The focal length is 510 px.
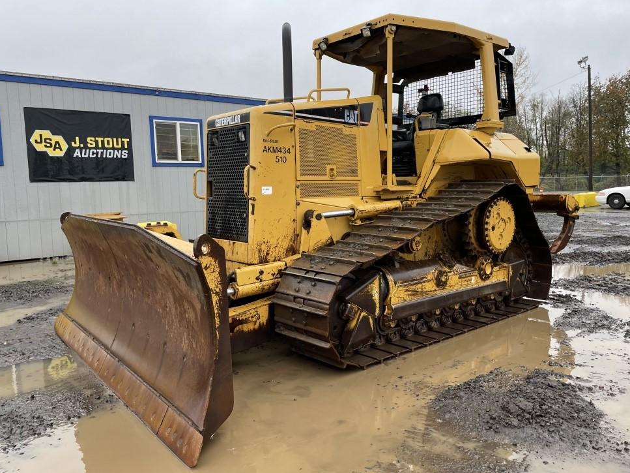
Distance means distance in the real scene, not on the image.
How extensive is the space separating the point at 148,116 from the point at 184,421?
33.9ft

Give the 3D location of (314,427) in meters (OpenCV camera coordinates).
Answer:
(0.00, 1.34, 3.56)

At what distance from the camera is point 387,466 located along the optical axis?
303 centimetres

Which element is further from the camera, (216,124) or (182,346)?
(216,124)

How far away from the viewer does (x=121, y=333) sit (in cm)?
439

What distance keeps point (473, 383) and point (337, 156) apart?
8.28 ft

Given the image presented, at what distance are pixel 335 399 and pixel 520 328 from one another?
113 inches

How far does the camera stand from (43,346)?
5.35 meters

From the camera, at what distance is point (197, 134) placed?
12.9 m

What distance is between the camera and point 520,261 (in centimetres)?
666

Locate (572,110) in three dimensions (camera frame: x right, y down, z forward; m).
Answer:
(22.55, -11.02, 44.75)

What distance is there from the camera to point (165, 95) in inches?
486

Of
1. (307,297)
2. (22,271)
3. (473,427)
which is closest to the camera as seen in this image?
(473,427)

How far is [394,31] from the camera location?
17.4 feet

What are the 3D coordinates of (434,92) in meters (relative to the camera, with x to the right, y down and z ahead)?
(1.62, -1.94, 6.87)

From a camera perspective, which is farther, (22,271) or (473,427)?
(22,271)

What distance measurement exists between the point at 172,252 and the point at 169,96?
10.2 meters

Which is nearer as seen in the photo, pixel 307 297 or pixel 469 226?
pixel 307 297

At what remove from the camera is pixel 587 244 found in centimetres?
1200

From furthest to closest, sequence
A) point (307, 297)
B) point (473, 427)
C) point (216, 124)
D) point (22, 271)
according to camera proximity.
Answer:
point (22, 271) → point (216, 124) → point (307, 297) → point (473, 427)

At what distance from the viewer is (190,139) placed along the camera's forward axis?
12.8 meters

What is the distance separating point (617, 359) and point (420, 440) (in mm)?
2530

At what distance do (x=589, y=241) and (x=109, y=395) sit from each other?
12051 millimetres
